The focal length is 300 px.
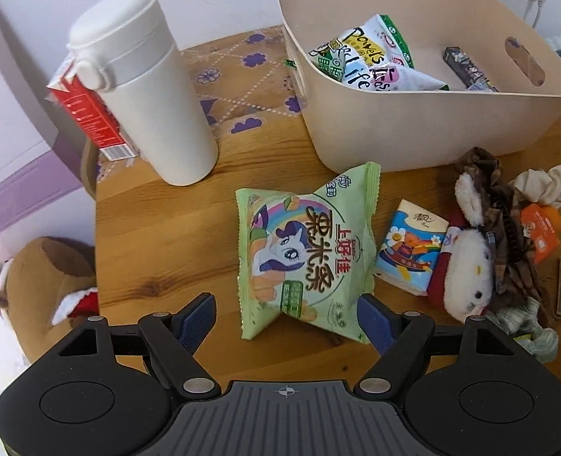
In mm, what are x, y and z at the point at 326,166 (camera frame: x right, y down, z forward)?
(41, -54, 256)

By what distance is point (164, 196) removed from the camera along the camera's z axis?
26.8 cm

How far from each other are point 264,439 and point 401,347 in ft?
0.158

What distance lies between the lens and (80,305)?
399mm

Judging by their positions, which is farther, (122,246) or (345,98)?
(122,246)

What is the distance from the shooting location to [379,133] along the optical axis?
18.7 cm

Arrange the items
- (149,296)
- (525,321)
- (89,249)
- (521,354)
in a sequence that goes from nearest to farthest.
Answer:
1. (521,354)
2. (525,321)
3. (149,296)
4. (89,249)

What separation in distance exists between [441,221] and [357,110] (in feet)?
0.384

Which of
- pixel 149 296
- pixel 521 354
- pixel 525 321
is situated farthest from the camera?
pixel 149 296

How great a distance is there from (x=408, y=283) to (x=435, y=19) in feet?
1.036

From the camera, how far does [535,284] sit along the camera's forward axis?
151mm

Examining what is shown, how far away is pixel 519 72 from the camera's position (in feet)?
0.817

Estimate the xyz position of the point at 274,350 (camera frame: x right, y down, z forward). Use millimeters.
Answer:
(-5, 93, 213)

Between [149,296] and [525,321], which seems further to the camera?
[149,296]

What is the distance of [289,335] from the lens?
8.49 inches

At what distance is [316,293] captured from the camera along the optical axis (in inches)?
7.39

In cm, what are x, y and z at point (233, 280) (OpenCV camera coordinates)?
(-3.8, 4.2, 23.4)

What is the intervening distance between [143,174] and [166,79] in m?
0.143

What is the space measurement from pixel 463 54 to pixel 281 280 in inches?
14.42

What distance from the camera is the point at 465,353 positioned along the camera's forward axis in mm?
66

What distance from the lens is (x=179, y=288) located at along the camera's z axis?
9.31 inches

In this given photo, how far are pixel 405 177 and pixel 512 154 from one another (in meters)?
0.155

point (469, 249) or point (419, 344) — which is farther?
point (469, 249)
